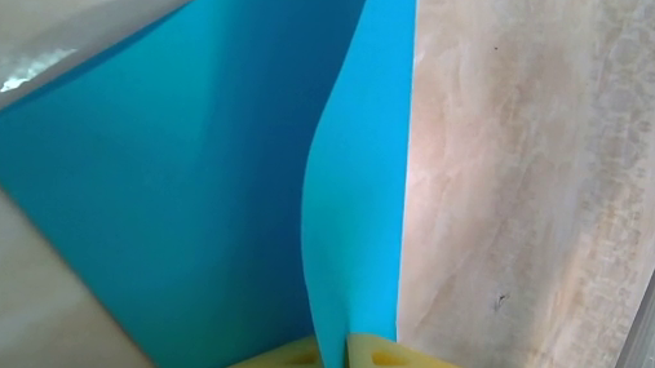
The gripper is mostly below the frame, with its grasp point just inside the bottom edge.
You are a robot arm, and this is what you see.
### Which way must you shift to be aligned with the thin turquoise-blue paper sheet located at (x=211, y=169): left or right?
left

